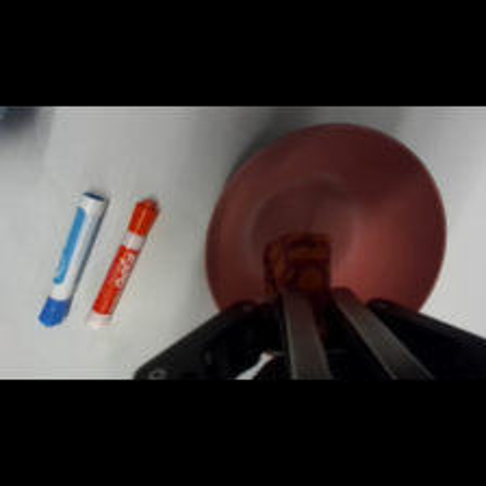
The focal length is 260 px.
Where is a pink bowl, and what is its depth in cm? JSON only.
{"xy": [380, 209], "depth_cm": 23.0}
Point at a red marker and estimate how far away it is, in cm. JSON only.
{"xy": [146, 213], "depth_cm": 21.4}
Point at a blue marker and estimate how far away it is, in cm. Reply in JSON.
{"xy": [92, 209], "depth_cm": 20.9}
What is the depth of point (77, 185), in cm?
21.8
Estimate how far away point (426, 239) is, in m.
0.21
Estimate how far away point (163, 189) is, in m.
0.23
